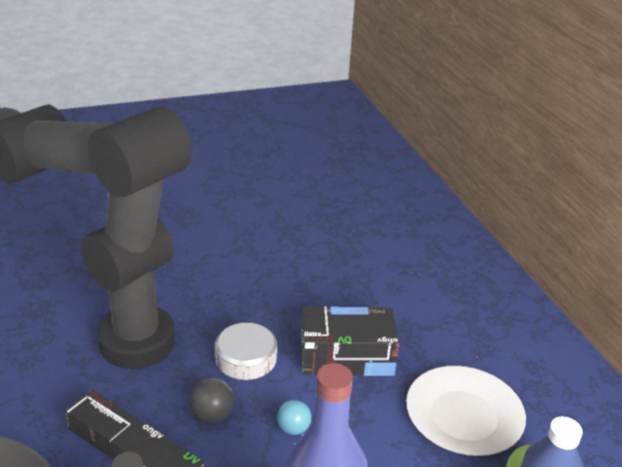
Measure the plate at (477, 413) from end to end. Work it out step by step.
True span ≈ 15.3 cm
Edge pixels: (408, 391), (523, 429)
Apparent span = √((523 − 408)² + (429 − 391)²) = 121 px
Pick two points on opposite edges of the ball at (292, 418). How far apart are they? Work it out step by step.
True span ≈ 4.1 cm
Edge pixels: (282, 429), (305, 406)
Apparent span = √((305 − 282)² + (429 − 406)²) = 33 px
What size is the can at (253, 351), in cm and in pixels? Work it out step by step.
True span ≈ 8.2 cm
Edge pixels: (216, 351), (276, 351)
Apparent span = 276 − 216 = 60 px
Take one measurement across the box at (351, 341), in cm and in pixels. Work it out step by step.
True span ≈ 13.0 cm
Edge pixels: (301, 341), (397, 341)
Apparent span = 397 − 301 = 96 px
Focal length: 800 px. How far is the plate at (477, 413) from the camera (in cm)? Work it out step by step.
Distance from the camera = focal length × true span / apparent span = 800 × 15.3 / 121 = 101.2 cm
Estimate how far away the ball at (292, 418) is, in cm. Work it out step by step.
Distance from the camera = focal length × true span / apparent span = 800 × 4.1 / 33 = 99.4 cm
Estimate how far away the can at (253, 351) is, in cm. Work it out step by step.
Distance from the camera = focal length × true span / apparent span = 800 × 8.2 / 60 = 109.3 cm
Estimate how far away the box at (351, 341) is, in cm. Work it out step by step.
Distance from the camera = focal length × true span / apparent span = 800 × 13.0 / 96 = 108.3 cm
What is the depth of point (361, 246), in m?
1.35
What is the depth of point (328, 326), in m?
1.09
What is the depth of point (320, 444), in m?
0.70
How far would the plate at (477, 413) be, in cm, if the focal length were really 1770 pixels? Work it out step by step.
Distance from the camera = focal length × true span / apparent span = 1770 × 15.3 / 121 = 223.8 cm
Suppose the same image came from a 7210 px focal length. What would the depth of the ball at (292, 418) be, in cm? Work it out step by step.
Distance from the camera = focal length × true span / apparent span = 7210 × 4.1 / 33 = 895.8 cm
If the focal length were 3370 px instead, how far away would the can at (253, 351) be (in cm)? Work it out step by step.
Distance from the camera = focal length × true span / apparent span = 3370 × 8.2 / 60 = 460.6 cm
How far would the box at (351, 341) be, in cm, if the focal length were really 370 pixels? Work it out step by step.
Distance from the camera = focal length × true span / apparent span = 370 × 13.0 / 96 = 50.1 cm
